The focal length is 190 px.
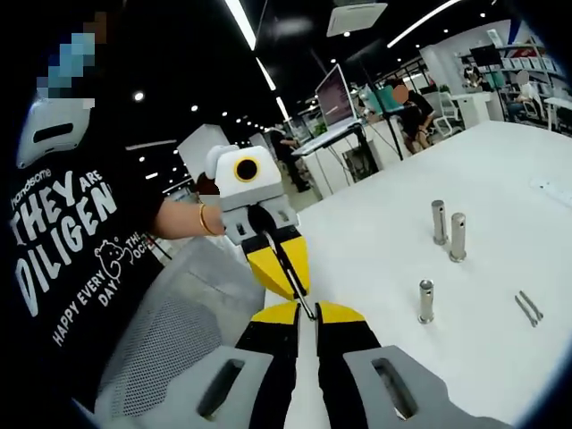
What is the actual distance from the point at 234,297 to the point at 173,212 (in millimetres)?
209

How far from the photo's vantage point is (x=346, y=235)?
37.6cm

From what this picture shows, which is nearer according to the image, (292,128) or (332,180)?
(332,180)

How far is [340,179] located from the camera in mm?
2047

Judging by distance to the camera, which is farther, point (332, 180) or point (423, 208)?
point (332, 180)

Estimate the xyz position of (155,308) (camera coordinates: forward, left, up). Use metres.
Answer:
(0.194, 0.209, -0.132)

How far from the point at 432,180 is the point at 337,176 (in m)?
1.72

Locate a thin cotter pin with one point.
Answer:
(302, 302)

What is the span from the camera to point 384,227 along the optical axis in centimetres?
33.2

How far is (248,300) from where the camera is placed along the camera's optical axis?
0.33 metres

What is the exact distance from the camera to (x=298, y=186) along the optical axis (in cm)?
377.5

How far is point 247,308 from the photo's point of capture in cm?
31.5

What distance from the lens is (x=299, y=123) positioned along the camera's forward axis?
4.66 meters

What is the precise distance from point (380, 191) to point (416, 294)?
1.089ft

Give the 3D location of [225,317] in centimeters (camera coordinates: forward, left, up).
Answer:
(27.5, 12.4, -17.0)

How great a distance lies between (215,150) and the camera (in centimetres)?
20.4

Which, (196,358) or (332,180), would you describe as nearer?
(196,358)

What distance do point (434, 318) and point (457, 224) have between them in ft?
0.36
